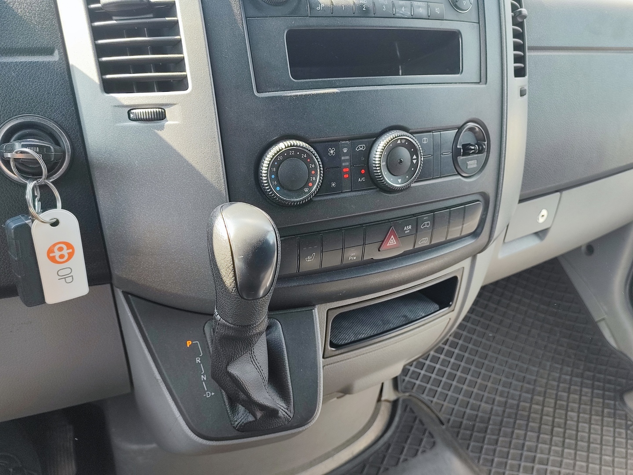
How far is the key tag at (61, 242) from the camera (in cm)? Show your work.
Edge pixels: (45, 181), (69, 299)
Physical size ≈ 7.9 cm
Size in the image = √((69 − 45)² + (299 − 181)²) = 120 px
Focal length ≈ 460 px
Depth = focal length × physical size / size in the image = 460 × 7.9 / 120 = 30.3 cm
